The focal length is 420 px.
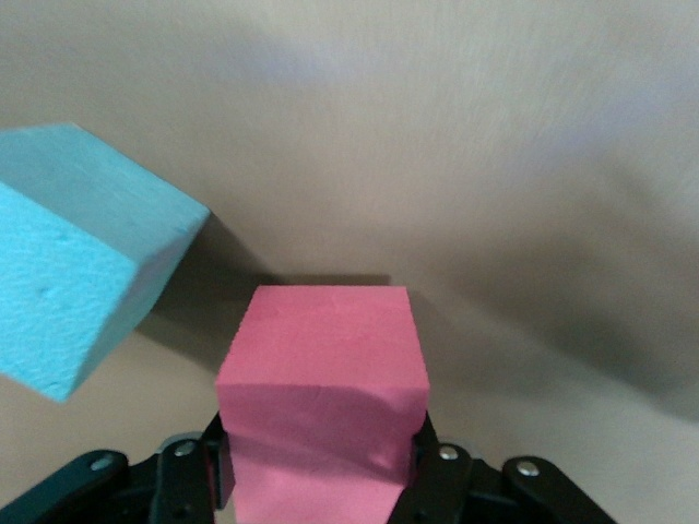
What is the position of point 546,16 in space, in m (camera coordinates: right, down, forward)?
(0.066, -0.085, 0.142)

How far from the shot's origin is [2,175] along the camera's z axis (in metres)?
0.110

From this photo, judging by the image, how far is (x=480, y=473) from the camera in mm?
113

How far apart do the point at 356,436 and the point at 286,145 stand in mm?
105

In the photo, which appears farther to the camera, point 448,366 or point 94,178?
point 448,366

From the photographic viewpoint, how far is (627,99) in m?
0.152

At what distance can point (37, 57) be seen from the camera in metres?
0.148

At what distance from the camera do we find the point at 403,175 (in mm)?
164

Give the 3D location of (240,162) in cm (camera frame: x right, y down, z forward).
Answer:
(-4.3, -4.0, 16.2)

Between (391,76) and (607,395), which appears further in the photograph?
(607,395)

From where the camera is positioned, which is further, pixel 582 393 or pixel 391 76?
pixel 582 393

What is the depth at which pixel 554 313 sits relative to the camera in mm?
186

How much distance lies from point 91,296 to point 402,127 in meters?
0.116

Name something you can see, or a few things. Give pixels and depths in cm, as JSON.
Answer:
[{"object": "red block", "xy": [322, 378], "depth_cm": 11.6}, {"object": "light blue block", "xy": [78, 257], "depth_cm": 11.3}]

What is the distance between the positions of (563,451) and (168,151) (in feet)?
0.767

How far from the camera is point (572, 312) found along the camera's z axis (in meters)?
0.186

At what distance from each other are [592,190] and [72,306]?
0.602ft

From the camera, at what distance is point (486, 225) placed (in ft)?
0.561
